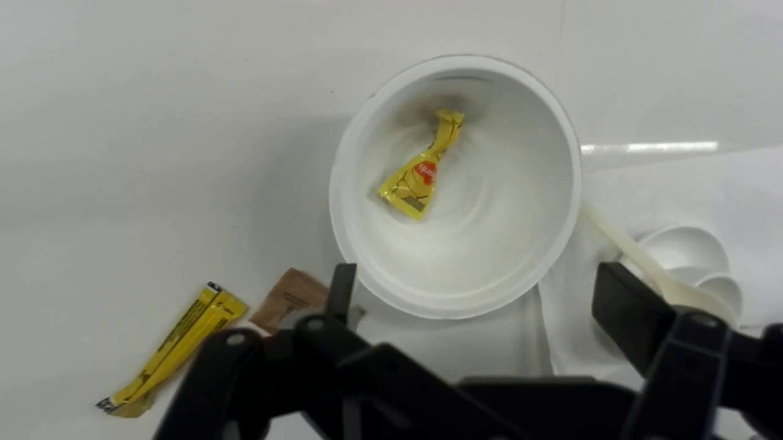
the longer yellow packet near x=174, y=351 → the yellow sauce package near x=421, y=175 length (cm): 19.9
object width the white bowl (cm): 15.3
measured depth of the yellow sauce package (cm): 29.7
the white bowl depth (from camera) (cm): 31.3
